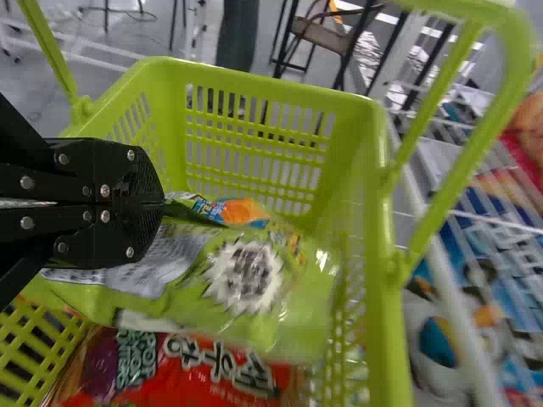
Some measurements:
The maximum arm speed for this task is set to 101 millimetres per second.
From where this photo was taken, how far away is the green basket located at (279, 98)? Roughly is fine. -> 301 millimetres
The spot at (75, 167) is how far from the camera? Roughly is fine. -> 116 millimetres
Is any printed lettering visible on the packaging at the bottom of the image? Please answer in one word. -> Yes
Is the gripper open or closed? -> Closed, gripping a package.
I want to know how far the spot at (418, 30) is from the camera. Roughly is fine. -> 333 millimetres
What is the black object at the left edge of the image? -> A robotic gripper.
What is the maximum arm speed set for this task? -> The maximum arm speed is set to 101 millimetres per second.
